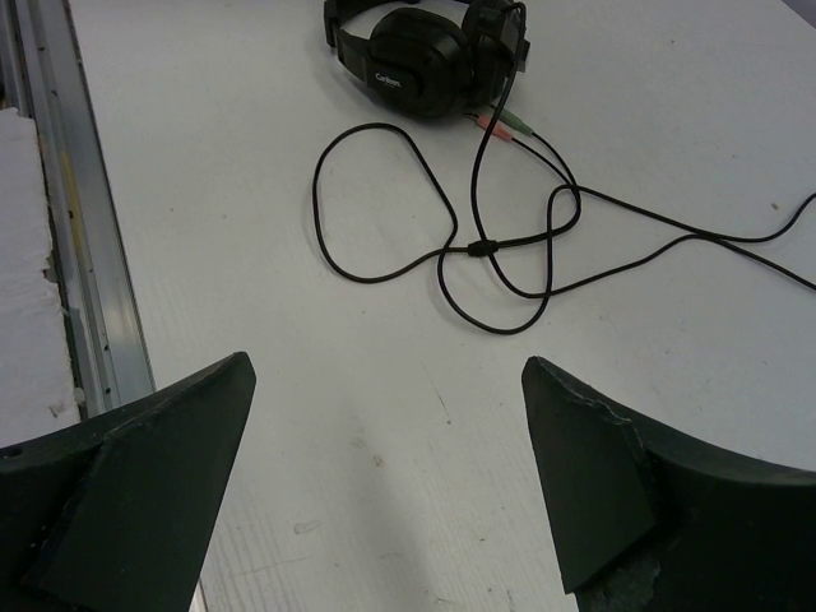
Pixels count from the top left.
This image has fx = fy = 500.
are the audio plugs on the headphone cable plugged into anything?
No, the pink and green plugs are lying loose by the headphones.

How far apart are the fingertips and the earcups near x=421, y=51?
around 301 mm

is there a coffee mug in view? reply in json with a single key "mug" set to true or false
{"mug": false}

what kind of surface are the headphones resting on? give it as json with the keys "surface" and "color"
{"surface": "tabletop", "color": "white"}

